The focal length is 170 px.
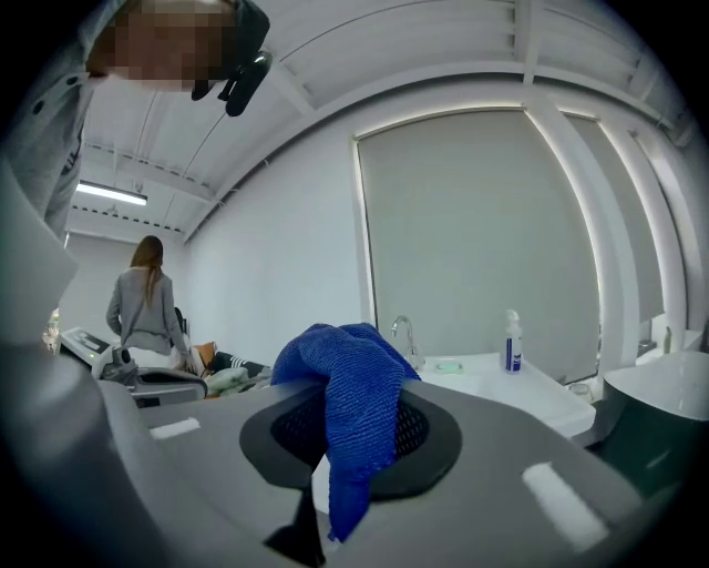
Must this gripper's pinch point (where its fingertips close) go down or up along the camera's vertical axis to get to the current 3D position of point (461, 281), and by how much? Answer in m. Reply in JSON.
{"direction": "up", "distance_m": 0.087}

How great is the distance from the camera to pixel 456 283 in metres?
0.854

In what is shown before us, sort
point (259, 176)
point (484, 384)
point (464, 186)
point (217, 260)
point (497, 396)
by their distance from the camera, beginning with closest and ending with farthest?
point (497, 396) < point (484, 384) < point (464, 186) < point (259, 176) < point (217, 260)

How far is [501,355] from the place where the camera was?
55.9cm

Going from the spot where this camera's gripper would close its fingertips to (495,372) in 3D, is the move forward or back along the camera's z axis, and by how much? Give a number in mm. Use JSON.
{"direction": "forward", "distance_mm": 391}

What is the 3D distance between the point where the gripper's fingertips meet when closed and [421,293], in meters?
0.917

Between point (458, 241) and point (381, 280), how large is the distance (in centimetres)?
51.2

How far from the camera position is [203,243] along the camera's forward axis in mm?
2185

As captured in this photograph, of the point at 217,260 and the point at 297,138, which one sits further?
the point at 217,260

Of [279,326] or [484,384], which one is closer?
[484,384]

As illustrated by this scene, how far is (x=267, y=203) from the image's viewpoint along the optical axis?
4.606 ft

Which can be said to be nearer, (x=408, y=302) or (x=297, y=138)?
(x=408, y=302)

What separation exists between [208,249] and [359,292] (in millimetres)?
2559

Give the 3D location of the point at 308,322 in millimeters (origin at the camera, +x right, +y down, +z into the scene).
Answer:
(-312, 232, 1078)

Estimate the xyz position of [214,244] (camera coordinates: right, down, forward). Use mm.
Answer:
(-2001, -604, 1930)

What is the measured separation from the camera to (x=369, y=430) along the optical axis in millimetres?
64

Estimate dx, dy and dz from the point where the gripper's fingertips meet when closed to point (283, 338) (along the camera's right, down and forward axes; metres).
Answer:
(-0.541, 0.337, 1.076)

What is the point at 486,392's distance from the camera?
1.357 ft

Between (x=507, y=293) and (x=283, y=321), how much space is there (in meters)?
1.465

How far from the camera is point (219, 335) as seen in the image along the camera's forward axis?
5.561 ft

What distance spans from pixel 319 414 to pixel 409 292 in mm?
953

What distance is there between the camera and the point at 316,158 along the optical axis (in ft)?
3.892

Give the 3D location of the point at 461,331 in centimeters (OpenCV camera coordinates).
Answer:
(58.6, 24.3, 82.8)

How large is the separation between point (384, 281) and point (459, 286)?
0.436 meters

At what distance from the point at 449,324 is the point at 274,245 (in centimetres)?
139.0

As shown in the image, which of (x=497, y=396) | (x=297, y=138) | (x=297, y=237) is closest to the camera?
(x=497, y=396)

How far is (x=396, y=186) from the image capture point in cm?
103.5
